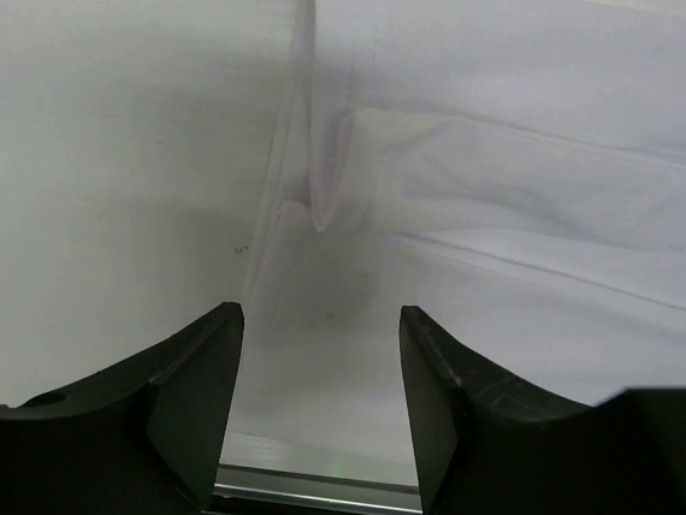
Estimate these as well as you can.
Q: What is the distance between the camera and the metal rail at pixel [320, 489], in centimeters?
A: 25.7
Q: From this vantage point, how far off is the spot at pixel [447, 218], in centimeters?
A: 17.3
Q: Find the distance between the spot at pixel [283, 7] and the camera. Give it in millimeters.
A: 139
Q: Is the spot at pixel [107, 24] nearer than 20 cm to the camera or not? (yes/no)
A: yes
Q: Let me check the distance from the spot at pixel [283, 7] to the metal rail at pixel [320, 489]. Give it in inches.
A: 9.2
